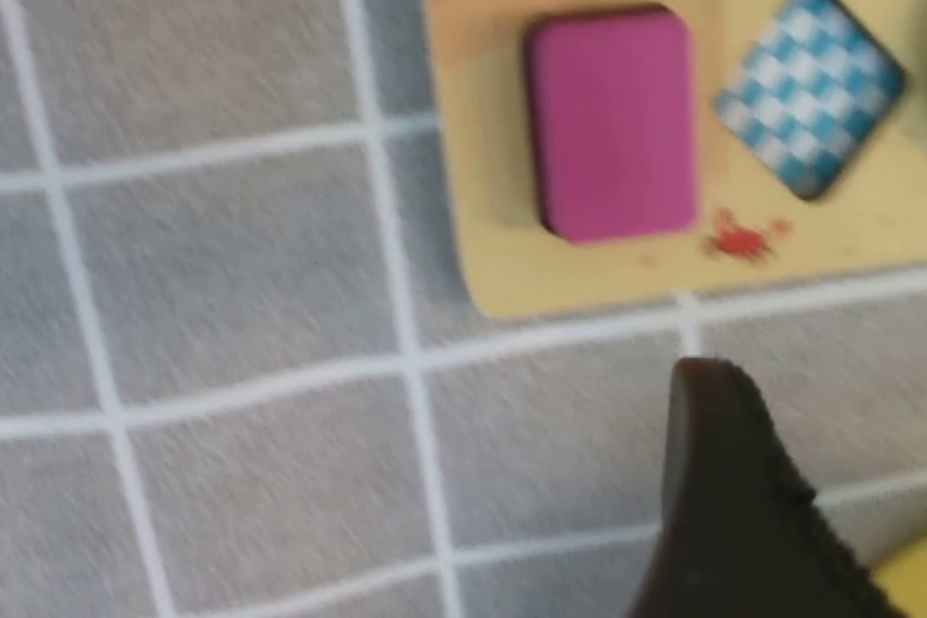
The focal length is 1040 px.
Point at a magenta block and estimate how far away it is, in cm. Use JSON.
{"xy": [610, 77], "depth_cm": 15.2}
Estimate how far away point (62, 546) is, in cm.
17.3
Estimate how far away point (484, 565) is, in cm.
18.4
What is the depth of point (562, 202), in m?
0.157
